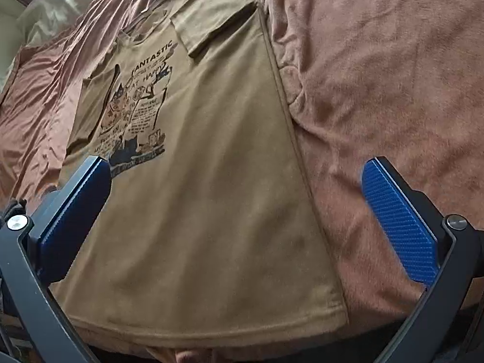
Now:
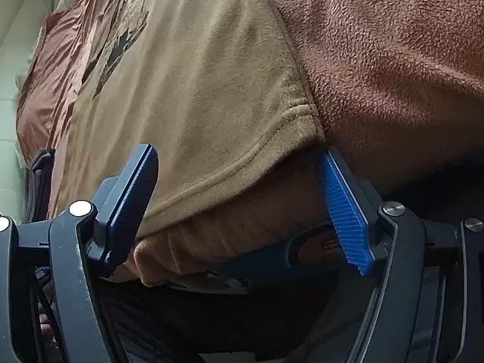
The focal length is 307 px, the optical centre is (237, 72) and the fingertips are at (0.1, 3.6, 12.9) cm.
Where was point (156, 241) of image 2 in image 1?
[201, 353]
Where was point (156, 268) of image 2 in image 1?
out of view
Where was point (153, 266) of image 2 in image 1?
out of view
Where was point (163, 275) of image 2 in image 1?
out of view
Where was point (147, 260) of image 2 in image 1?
[188, 362]
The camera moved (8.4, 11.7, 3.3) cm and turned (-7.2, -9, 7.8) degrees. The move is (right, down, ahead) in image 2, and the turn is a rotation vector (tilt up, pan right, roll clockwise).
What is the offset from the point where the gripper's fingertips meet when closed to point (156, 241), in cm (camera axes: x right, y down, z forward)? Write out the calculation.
Match in image 1: (201, 353)
Lens distortion: too large to triangulate
Estimated depth ≈ 16.6 cm
Right of the camera ≈ -5.1 cm
Down from the camera ≈ 10.5 cm
Offset = (right, down, depth) - fingertips = (-5.1, 10.5, 16.6) - (0.1, 3.6, 12.9) = (-5.2, 6.9, 3.7) cm
Between the fingers? no
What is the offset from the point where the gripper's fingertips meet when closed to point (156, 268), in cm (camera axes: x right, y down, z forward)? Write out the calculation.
Match in image 1: out of view, so can't triangulate
Estimated depth ≈ 16.8 cm
Right of the camera ≈ -5.4 cm
Down from the camera ≈ 13.0 cm
Offset = (right, down, depth) - fingertips = (-5.4, 13.0, 16.8) - (0.1, 3.6, 12.9) = (-5.5, 9.4, 3.9) cm
Between the fingers? no
